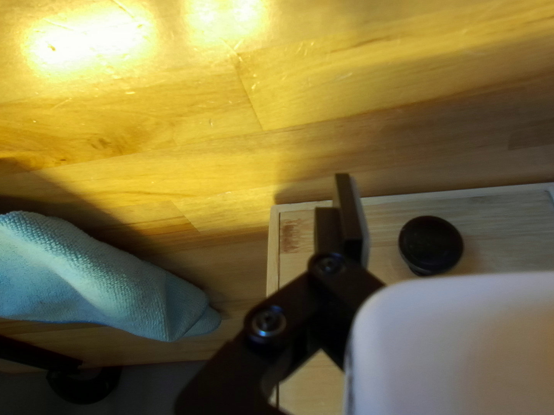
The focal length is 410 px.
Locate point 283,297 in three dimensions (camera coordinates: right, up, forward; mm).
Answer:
(2, -22, 100)

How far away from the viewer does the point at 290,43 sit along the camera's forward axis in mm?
157

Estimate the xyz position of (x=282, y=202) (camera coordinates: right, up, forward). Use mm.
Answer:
(4, 4, 252)

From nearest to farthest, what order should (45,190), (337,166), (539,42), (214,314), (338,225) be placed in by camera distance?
(338,225), (539,42), (337,166), (45,190), (214,314)

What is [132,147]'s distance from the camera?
0.695 feet

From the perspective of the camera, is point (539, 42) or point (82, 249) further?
point (82, 249)

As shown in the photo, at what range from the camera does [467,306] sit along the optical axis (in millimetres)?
70

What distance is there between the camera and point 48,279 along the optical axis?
30.5 cm

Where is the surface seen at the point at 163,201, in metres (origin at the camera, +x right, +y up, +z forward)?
(-0.070, 0.004, 0.254)

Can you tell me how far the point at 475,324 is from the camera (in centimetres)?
6.7

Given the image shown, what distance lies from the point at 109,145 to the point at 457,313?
190 mm

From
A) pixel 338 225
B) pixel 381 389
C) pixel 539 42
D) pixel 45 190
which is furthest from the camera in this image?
pixel 45 190

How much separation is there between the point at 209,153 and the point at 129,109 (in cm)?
4.4

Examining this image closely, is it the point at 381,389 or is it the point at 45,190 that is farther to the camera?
the point at 45,190

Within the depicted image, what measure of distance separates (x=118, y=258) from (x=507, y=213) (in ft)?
0.80

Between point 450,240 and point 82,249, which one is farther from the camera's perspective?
point 82,249

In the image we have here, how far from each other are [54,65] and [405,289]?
6.54 inches

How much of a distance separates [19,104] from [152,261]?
16.8cm

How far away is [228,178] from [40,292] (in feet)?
0.62

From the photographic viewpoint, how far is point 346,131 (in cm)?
19.8

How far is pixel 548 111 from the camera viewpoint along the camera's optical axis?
183 mm

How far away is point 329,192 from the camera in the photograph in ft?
0.79

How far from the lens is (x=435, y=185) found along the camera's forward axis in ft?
0.77
